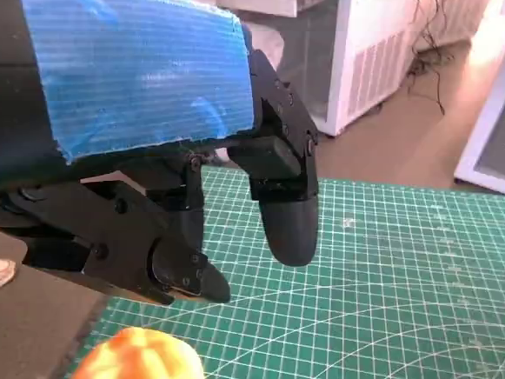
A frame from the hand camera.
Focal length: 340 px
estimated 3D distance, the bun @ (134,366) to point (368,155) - 143.3 centimetres
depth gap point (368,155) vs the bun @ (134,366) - 130.2 centimetres
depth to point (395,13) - 154.0 centimetres
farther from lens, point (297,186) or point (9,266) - point (9,266)
